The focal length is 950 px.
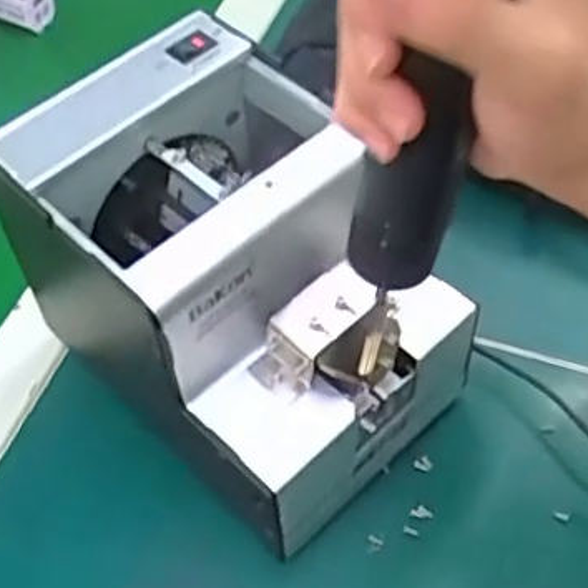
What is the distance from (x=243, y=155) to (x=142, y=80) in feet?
0.24

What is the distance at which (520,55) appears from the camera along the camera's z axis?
24.3 centimetres

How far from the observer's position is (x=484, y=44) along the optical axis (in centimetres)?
24.0

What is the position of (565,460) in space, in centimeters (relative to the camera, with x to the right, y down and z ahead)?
(12.9, 7.9, 44.7)

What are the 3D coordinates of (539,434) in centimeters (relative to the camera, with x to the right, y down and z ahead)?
(11.8, 6.7, 45.5)

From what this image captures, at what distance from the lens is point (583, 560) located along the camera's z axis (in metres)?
0.42

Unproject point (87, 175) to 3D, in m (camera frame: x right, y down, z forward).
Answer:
(-0.087, -0.051, 0.401)

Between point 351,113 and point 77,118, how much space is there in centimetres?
15.4

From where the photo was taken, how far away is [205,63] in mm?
418

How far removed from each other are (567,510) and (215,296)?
7.84 inches

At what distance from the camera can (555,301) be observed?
529 mm

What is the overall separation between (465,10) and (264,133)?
0.781 feet

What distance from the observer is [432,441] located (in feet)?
1.51

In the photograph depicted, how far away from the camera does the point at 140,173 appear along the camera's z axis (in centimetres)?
41.9

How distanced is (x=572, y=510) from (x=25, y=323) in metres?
0.30

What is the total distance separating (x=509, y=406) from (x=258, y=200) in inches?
7.05

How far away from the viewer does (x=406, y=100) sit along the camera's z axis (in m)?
0.27

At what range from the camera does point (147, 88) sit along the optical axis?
409 millimetres
